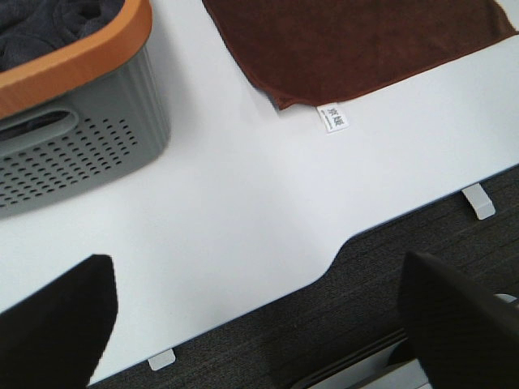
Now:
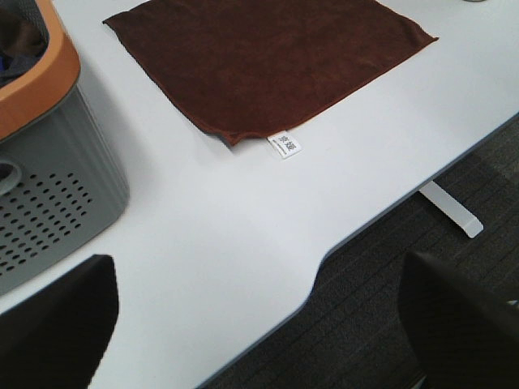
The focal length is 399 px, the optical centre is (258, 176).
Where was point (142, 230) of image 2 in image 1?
[177, 176]
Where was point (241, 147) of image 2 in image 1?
[288, 111]
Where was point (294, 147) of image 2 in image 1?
[342, 122]
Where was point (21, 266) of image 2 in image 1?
[61, 189]
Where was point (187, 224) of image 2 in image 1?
[220, 179]
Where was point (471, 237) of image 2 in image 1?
[480, 218]
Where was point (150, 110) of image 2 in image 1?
[202, 47]
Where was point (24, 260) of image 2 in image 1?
[64, 185]
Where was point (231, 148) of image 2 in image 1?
[278, 111]
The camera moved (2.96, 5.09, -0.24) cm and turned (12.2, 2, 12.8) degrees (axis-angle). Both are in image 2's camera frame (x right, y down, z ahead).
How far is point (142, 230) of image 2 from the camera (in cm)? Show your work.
Match in image 1: (177, 176)
Lens distortion: small
Without the rotation = (177, 176) rotated by (-12.2, -2, -12.8) degrees = (172, 282)
Disparity in y = 282 − 230 = 52 px
Pixels from centre = 282 − 176 = 106 px
Depth = (focal length × move down − pixels from centre × move ahead) ÷ disparity = (399 × 5.09 − 106 × (-0.24)) ÷ 52 = (2030.91 − (-25.44)) ÷ 52 = 2056.35 ÷ 52 = 39.5 cm
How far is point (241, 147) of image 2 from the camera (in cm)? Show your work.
Match in image 1: (288, 111)
Lens distortion: small
Without the rotation = (288, 111) rotated by (-12.2, -2, -12.8) degrees = (268, 192)
Disparity in y = 192 − 147 = 45 px
Pixels from centre = 192 − 176 = 16 px
Depth = (focal length × move down − pixels from centre × move ahead) ÷ disparity = (399 × 5.09 − 16 × (-0.24)) ÷ 45 = (2030.91 − (-3.84)) ÷ 45 = 2034.75 ÷ 45 = 45.2 cm
